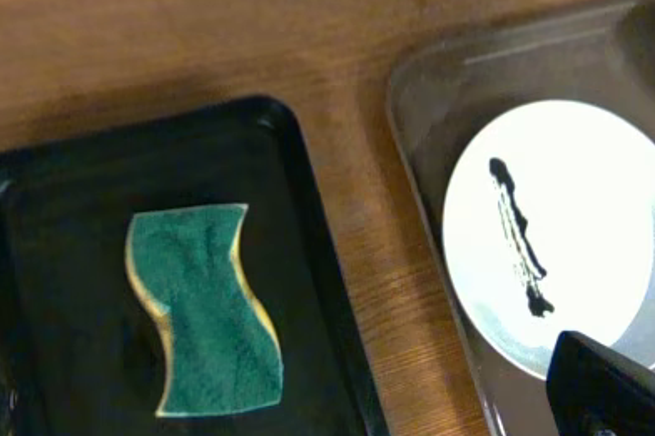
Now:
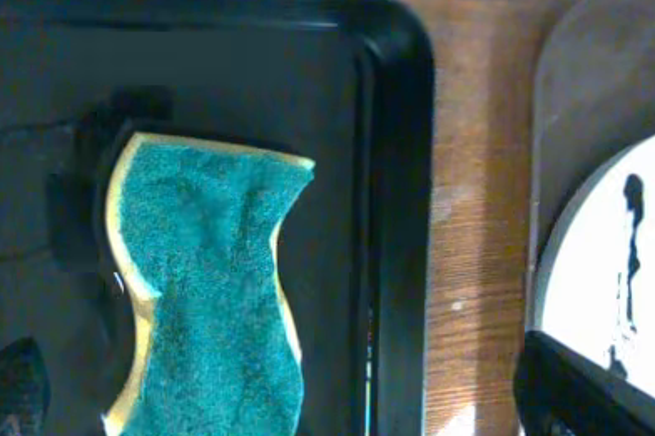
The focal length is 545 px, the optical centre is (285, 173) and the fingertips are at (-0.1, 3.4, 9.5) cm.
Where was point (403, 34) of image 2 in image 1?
[277, 110]
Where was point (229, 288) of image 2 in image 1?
[211, 293]
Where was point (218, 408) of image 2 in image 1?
[222, 375]
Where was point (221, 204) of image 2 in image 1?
[191, 241]
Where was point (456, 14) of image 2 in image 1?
[325, 92]
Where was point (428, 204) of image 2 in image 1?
[325, 208]
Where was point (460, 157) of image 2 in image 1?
[359, 182]
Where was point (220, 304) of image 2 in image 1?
[207, 305]
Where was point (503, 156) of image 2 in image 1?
[390, 172]
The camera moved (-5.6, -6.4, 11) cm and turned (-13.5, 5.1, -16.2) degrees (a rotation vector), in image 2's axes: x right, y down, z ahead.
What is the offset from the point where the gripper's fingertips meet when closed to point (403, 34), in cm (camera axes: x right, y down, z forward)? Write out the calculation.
Same point in image 1: (277, 110)
Lens distortion: small
Corrected for the turn = (277, 110) rotated by (13.5, -5.1, 16.2) degrees = (265, -32)
Shift in x = 265 − 403 = -138 px
Pixels from centre = 265 − 285 = -20 px
Depth = (focal length × move right − pixels from centre × move ahead) ÷ shift = (545 × (-5.6) − (-20) × 11) ÷ (-138) = (-3052 − (-220)) ÷ (-138) = -2832 ÷ (-138) = 20.5 cm
Right of the camera = (x − centre x) × depth ÷ focal length = (403 − 285) × 20.5 ÷ 545 = 4.4 cm
Down from the camera = (y − centre y) × depth ÷ focal length = (34 − 173) × 20.5 ÷ 545 = -5.2 cm
From the fingertips = (right, down, depth) − fingertips = (4.4, -5.2, 20.5) − (-0.1, 3.4, 9.5) = (4.5, -8.6, 11.0) cm
Is that point where the fingertips would close? no
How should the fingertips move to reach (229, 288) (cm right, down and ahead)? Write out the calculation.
Same point in image 1: (211, 293)
Lens distortion: small
Corrected for the turn = (211, 293) rotated by (13.5, -5.1, 16.2) degrees = (150, 133)
Shift in y = 133 − 288 = -155 px
Pixels from centre = 133 − 173 = -40 px
Depth = (focal length × move down − pixels from centre × move ahead) ÷ shift = (545 × (-6.4) − (-40) × 11) ÷ (-155) = (-3488 − (-440)) ÷ (-155) = -3048 ÷ (-155) = 19.7 cm
Right of the camera = (x − centre x) × depth ÷ focal length = (229 − 285) × 19.7 ÷ 545 = -2.0 cm
Down from the camera = (y − centre y) × depth ÷ focal length = (288 − 173) × 19.7 ÷ 545 = 4.2 cm
From the fingertips = (right, down, depth) − fingertips = (-2.0, 4.2, 19.7) − (-0.1, 3.4, 9.5) = (-1.9, 0.8, 10.2) cm
Is that point where the fingertips would close? no
